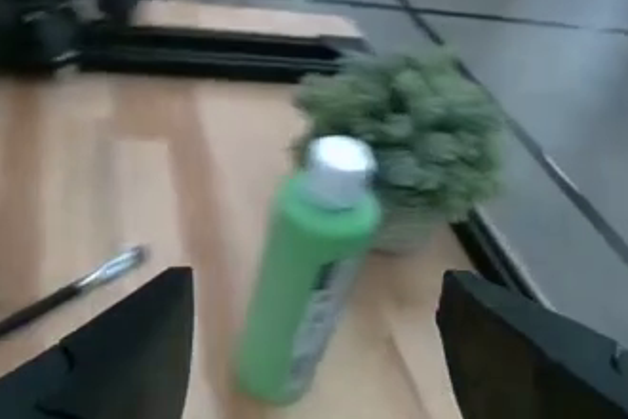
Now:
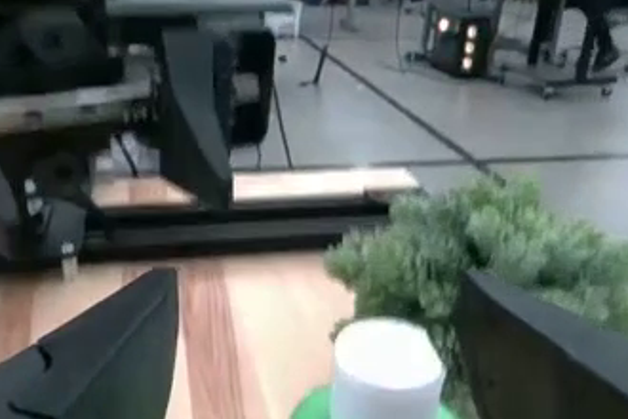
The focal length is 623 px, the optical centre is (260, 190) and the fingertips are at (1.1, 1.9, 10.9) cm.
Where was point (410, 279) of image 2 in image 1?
[349, 114]
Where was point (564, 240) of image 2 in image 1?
[457, 104]
